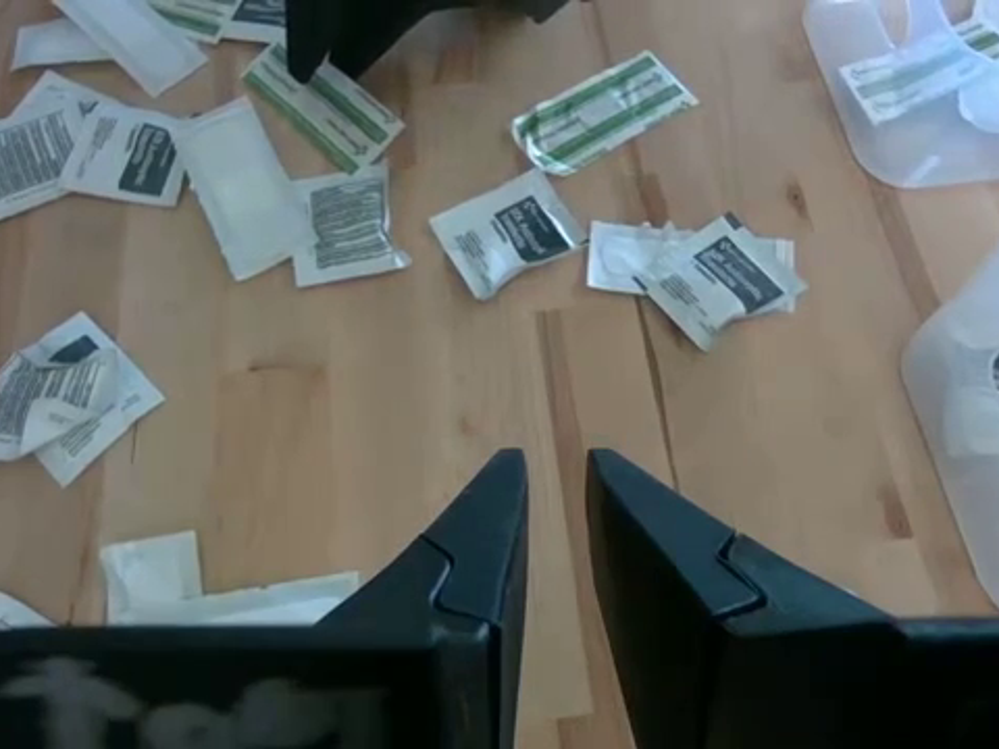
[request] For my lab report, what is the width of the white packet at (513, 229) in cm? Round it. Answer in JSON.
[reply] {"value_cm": 6}
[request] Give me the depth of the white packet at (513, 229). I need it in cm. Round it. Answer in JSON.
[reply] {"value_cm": 30}
